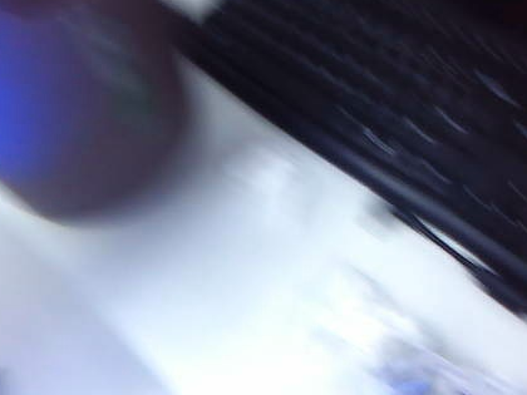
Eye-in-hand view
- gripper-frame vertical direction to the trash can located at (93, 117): Down
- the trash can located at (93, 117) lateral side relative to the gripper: Left
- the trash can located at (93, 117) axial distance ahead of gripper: 0.217 m
